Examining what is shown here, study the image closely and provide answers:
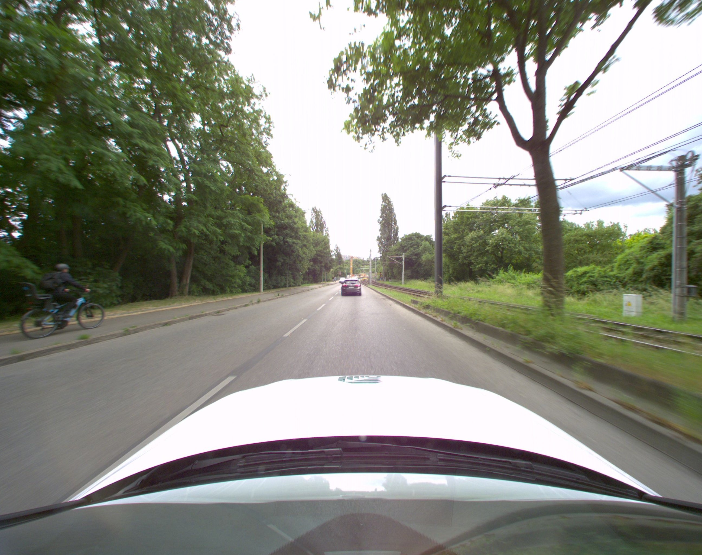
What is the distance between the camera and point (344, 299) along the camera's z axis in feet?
63.1

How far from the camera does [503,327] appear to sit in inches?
225

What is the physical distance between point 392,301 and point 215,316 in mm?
10435

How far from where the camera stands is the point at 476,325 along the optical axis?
6.77m

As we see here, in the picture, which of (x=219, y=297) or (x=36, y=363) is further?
(x=219, y=297)

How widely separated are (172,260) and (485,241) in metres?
34.5

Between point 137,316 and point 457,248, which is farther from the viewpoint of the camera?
point 457,248

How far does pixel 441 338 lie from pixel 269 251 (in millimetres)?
31453

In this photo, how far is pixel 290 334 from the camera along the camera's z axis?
737 centimetres

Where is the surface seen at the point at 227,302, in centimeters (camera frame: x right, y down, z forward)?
(-797, 160, 1635)

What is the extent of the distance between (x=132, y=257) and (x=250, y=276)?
12.0 metres

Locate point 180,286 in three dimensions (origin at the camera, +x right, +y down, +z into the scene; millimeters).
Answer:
(-11010, 680, 16463)

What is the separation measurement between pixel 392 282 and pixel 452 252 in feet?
120

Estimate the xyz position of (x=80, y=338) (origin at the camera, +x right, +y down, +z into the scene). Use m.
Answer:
(-6.96, 1.56, 6.64)

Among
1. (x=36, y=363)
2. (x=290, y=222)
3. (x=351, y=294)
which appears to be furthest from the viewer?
(x=290, y=222)

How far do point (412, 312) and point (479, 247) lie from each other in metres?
27.1

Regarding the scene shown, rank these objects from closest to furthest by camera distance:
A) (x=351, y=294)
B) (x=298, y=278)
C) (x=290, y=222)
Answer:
(x=351, y=294) → (x=290, y=222) → (x=298, y=278)

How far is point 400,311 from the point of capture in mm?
12078

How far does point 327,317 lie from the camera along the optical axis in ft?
35.1

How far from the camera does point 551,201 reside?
5.80 meters

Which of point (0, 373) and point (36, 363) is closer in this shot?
point (0, 373)

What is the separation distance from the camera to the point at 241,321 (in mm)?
9823

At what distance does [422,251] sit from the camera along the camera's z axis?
59.1m
